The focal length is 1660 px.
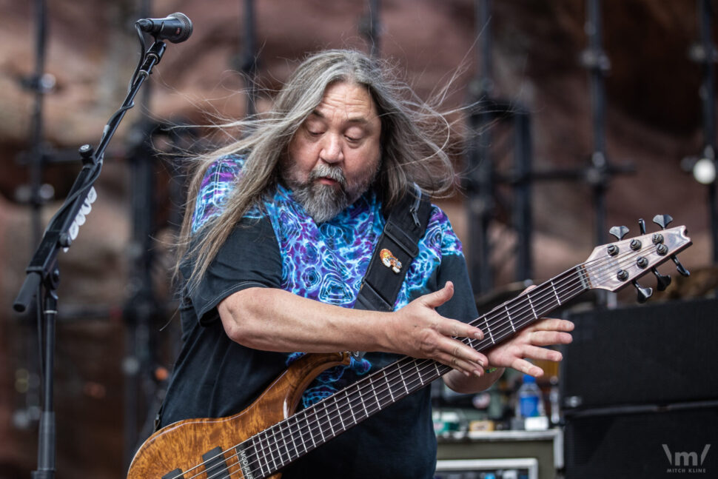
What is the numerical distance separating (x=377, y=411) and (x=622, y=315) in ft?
5.85

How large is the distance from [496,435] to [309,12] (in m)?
14.6

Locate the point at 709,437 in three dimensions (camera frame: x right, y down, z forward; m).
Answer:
(1.20, 0.68, 5.70)

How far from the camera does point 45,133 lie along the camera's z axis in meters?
20.2

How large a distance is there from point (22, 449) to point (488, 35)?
753 centimetres

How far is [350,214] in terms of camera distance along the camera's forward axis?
18.9 feet

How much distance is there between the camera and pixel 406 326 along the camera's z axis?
448cm

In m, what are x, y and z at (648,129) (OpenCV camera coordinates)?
(3.88, -1.47, 22.31)

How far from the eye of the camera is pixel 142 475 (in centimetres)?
507

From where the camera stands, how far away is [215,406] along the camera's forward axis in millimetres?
5098

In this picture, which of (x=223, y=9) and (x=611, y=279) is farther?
(x=223, y=9)

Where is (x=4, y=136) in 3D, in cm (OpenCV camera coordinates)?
(-427, -124, 2000)

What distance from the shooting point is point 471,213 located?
51.6 feet

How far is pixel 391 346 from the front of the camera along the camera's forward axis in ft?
15.0

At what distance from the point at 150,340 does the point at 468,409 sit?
6.40 metres

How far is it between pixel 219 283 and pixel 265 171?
594 millimetres

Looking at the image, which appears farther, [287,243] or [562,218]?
[562,218]

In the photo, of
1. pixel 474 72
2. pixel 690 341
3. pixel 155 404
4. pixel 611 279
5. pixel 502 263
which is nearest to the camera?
pixel 611 279

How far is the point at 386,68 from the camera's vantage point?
624 cm

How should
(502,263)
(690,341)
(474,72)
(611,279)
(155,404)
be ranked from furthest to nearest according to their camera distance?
1. (474,72)
2. (502,263)
3. (155,404)
4. (690,341)
5. (611,279)

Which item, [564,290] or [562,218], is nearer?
[564,290]

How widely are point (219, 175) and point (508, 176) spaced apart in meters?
10.3

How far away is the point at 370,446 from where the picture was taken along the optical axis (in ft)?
16.8
